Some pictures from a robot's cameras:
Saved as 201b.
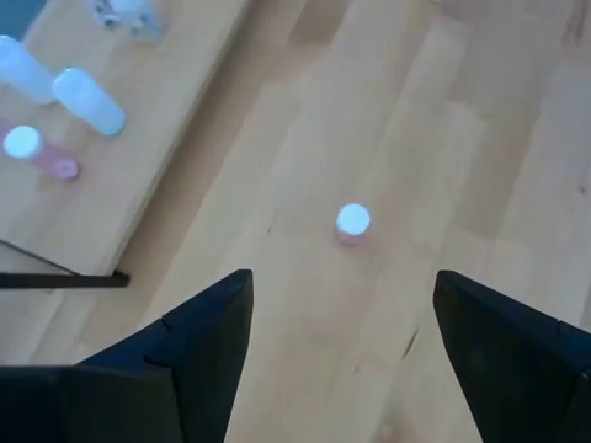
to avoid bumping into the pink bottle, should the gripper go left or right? right
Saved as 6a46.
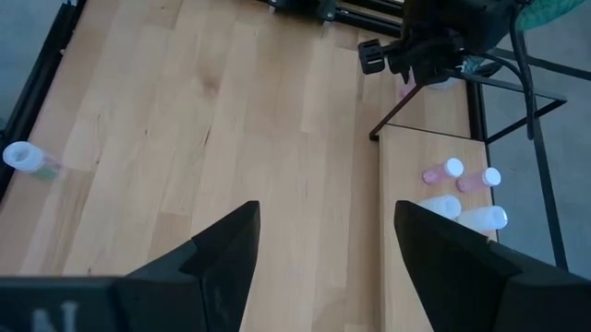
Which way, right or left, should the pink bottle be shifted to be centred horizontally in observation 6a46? left
